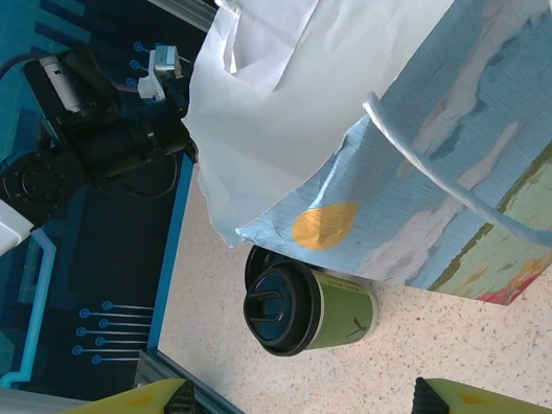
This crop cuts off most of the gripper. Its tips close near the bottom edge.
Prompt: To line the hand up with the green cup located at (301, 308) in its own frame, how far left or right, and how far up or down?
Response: right 0.001 m, down 0.131 m

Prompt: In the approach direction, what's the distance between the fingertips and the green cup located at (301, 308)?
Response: 0.222 m

